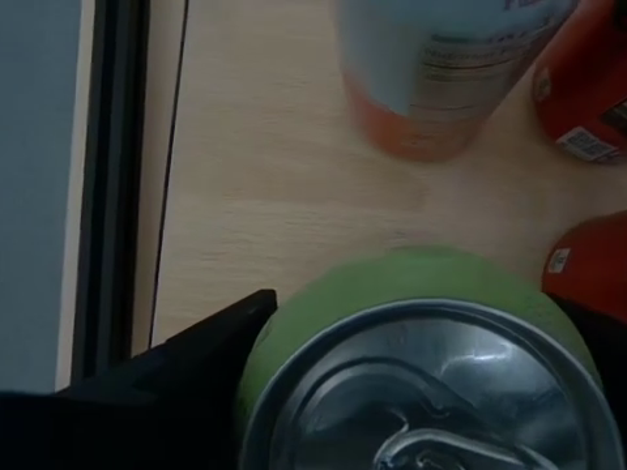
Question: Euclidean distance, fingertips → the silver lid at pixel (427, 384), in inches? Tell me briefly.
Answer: 1.7 in away.

